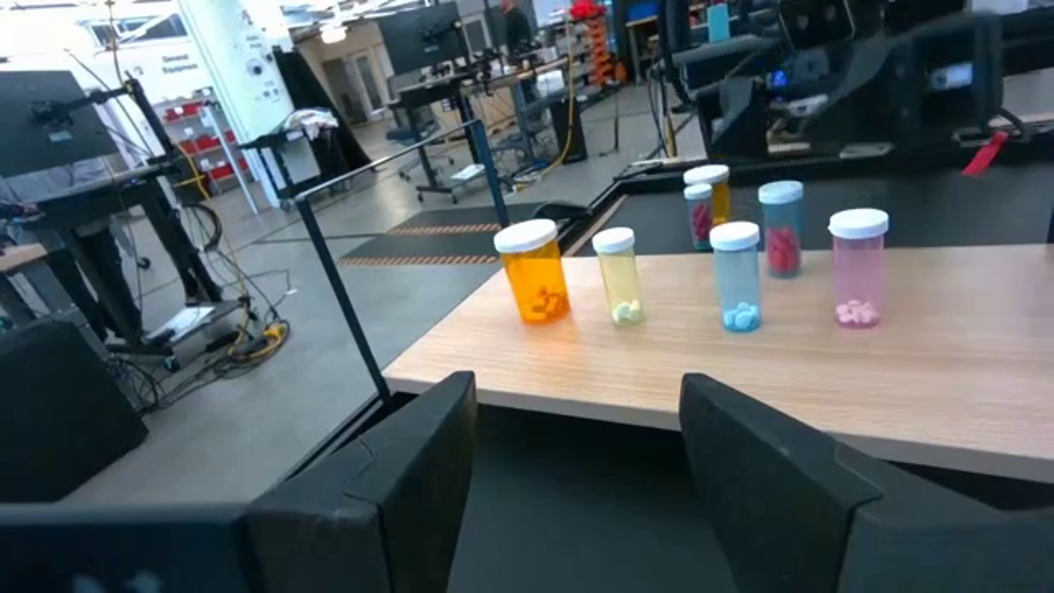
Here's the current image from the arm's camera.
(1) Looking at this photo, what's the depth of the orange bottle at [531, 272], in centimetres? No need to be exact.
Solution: 38 cm
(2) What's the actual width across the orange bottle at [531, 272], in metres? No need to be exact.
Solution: 0.04 m
